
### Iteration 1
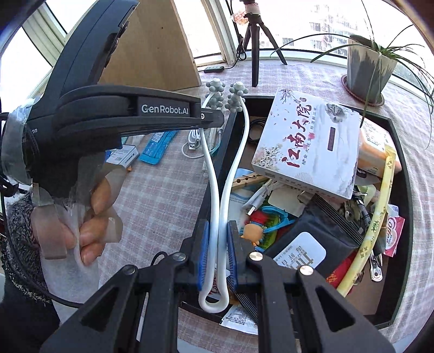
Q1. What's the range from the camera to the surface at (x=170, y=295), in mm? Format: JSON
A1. {"result_mm": 52}

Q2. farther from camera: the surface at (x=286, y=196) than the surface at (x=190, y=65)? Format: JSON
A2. {"result": false}


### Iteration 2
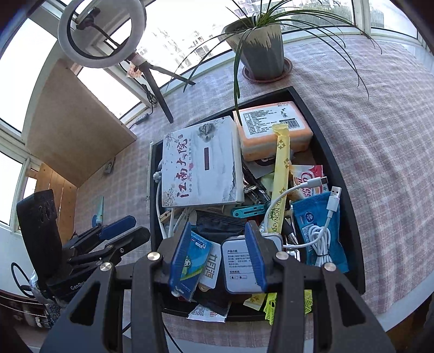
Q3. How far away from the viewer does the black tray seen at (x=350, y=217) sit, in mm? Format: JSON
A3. {"result_mm": 154}

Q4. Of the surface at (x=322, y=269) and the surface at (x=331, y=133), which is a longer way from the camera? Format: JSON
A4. {"result": "surface at (x=331, y=133)"}

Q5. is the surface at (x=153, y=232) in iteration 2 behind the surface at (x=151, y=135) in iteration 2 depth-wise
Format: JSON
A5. {"result": false}


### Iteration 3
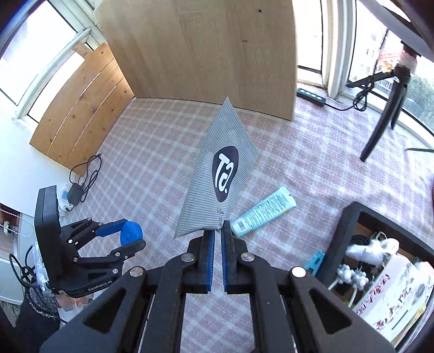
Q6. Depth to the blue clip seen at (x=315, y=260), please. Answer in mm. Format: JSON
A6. {"result_mm": 188}

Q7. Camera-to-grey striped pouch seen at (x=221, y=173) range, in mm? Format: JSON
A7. {"result_mm": 119}

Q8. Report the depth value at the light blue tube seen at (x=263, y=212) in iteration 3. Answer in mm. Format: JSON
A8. {"result_mm": 239}


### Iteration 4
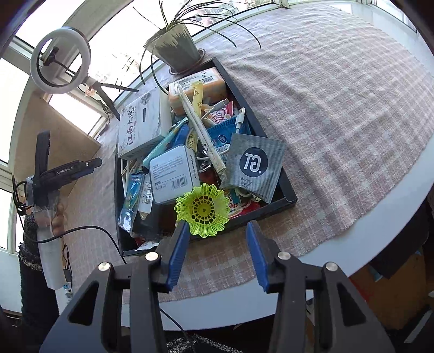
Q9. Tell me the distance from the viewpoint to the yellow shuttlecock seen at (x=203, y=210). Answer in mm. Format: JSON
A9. {"result_mm": 198}

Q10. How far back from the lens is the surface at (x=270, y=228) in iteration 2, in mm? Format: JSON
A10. {"result_mm": 186}

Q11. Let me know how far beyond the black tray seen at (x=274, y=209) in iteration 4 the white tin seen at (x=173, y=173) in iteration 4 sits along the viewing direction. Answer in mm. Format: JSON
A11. {"result_mm": 30}

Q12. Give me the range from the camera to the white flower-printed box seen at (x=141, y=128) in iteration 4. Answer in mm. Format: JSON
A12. {"result_mm": 273}

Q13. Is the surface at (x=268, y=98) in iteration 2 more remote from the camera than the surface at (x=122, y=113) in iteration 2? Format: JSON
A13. {"result": false}

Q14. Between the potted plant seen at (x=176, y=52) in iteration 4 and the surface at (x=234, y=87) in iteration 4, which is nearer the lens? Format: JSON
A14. {"result": "surface at (x=234, y=87) in iteration 4"}

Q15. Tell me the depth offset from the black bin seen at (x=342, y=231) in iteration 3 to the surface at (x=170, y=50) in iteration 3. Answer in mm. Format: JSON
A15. {"result_mm": 108}

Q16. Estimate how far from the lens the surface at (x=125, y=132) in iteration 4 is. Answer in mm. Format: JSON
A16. {"result_mm": 289}

